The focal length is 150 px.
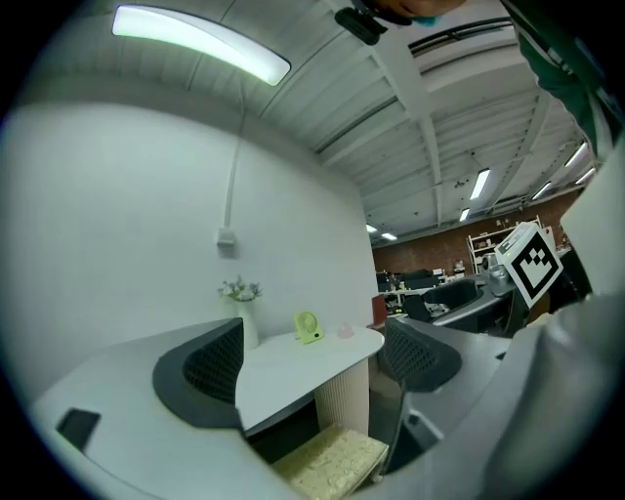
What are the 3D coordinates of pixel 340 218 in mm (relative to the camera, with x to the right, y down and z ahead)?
(289, -356, 1712)

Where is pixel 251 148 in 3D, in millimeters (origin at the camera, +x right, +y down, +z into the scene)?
(-515, -795, 992)

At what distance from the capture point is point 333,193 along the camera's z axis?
1.738 metres

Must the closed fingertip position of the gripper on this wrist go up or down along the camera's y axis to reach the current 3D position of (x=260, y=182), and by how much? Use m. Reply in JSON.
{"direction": "up", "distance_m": 0.545}

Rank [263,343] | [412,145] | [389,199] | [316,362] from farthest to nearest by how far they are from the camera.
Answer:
[389,199], [412,145], [263,343], [316,362]

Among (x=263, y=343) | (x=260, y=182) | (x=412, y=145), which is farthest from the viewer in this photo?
(x=412, y=145)

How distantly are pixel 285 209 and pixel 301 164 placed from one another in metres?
0.633

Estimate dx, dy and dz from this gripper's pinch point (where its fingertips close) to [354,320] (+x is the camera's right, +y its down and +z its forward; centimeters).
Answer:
(42.1, 74.7, 138.6)

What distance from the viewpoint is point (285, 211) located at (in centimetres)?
112.3

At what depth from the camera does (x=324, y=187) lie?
1623 mm

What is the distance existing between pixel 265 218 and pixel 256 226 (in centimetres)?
9.4

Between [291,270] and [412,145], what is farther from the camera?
[412,145]

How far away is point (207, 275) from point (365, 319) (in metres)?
1.725

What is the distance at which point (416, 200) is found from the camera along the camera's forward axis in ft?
10.613

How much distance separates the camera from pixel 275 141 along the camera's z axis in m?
1.209

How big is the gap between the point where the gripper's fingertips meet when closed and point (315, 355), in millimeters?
563

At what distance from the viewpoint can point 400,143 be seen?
1.563 m

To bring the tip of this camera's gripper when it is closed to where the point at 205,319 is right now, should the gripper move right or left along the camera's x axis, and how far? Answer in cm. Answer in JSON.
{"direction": "left", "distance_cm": 55.1}

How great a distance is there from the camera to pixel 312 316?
75.5cm

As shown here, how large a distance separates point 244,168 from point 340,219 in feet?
3.756

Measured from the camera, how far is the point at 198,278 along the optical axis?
0.610 m

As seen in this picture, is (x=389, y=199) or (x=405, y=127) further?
(x=389, y=199)

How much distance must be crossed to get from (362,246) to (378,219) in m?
2.756

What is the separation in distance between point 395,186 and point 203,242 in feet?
10.027

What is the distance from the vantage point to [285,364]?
0.462 meters

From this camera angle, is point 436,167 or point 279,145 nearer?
point 279,145

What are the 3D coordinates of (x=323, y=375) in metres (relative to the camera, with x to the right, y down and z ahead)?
(0.025, 0.404, 0.381)
